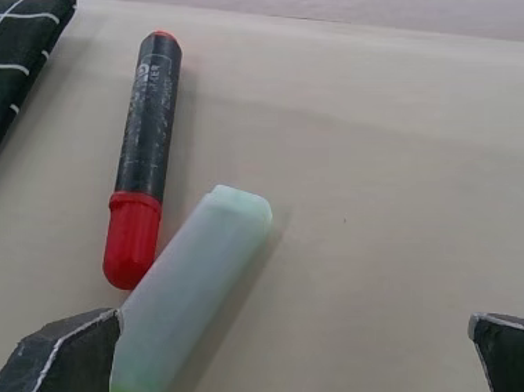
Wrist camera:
I'm about to grab the slim black red-ended marker. How wide is it? Roughly is fine.
17 mm
What's the distance to the slim black red-ended marker from the camera position?
[1] 198 mm
[2] 95 mm
1
